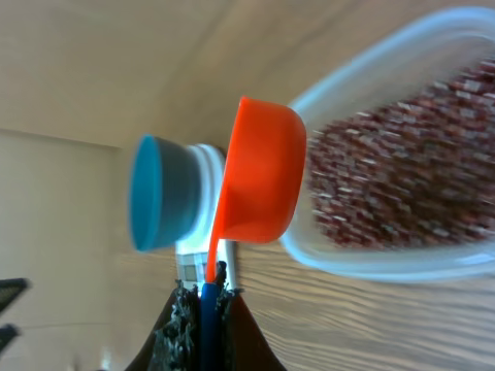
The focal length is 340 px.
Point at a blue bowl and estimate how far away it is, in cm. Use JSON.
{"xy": [165, 181], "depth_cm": 40.5}
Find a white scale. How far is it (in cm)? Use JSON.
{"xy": [193, 242], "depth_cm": 48.1}
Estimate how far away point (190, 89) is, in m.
0.64
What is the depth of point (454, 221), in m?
0.18
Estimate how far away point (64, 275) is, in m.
1.12
